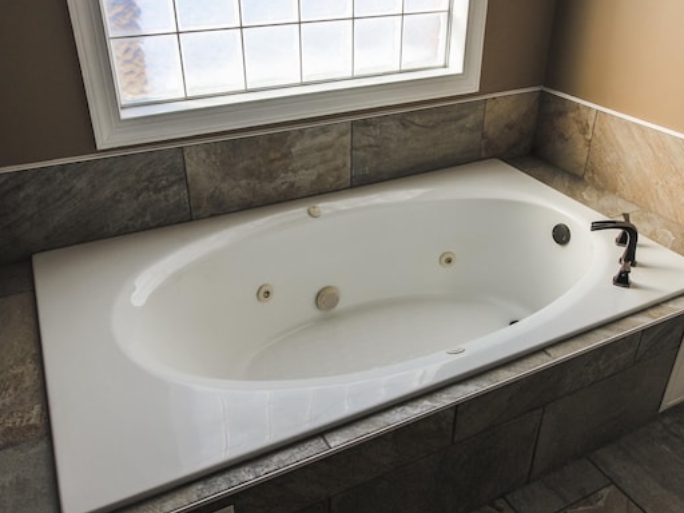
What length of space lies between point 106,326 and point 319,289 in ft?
2.73

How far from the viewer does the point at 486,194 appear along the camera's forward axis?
235 centimetres

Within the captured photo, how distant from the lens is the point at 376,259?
2341 millimetres

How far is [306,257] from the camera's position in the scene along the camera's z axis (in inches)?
87.0

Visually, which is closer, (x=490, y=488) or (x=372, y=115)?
(x=490, y=488)

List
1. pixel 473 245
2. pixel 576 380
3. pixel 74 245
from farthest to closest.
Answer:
pixel 473 245
pixel 74 245
pixel 576 380

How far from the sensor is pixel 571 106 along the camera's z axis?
2.44 metres

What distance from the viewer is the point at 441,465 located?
1.53m

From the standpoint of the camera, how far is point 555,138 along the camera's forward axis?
255 cm

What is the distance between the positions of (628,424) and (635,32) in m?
1.28

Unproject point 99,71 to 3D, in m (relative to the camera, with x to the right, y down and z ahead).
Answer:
(-0.68, -0.52, 1.80)

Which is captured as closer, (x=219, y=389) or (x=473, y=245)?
(x=219, y=389)

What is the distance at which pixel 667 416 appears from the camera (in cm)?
200

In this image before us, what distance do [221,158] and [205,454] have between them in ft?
3.47

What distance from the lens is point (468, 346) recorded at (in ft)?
5.19

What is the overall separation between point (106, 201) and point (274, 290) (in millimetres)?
607

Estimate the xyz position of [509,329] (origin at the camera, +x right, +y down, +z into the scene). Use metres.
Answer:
(0.43, 0.19, 1.64)

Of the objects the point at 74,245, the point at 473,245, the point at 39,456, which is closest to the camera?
the point at 39,456

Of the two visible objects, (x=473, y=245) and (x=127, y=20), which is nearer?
(x=127, y=20)

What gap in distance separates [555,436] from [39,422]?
50.1 inches

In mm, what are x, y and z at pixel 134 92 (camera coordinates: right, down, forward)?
(-633, -499, 1965)

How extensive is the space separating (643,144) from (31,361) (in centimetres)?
200

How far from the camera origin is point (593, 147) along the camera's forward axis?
7.80ft
